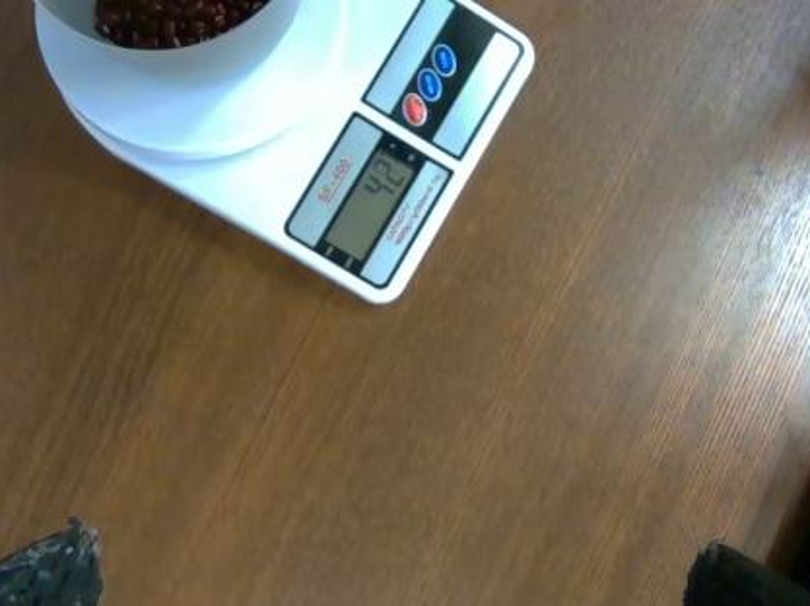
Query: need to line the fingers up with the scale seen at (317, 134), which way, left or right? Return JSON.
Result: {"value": "left"}
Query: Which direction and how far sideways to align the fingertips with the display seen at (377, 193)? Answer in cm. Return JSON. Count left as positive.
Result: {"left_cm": 1.2}
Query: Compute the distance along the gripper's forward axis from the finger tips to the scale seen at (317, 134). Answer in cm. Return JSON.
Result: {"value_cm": 24.1}
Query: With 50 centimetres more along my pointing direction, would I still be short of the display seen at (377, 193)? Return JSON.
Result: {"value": false}
